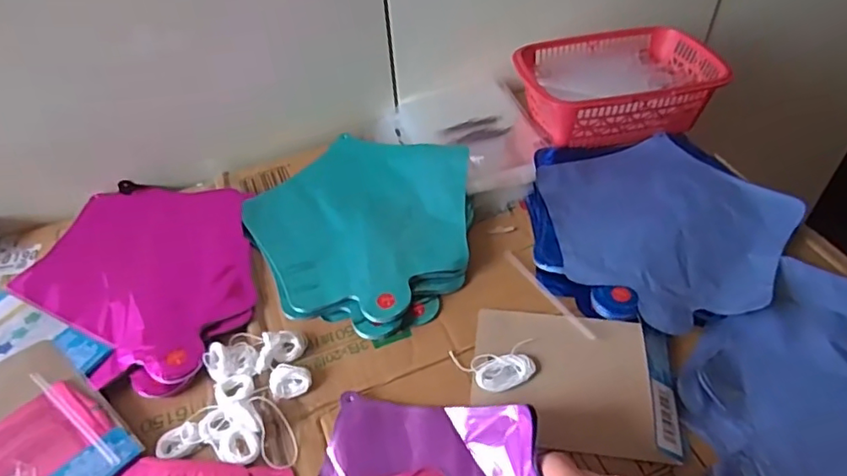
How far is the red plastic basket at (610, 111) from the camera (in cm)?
65.1
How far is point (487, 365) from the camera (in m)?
0.444
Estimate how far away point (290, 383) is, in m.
0.438
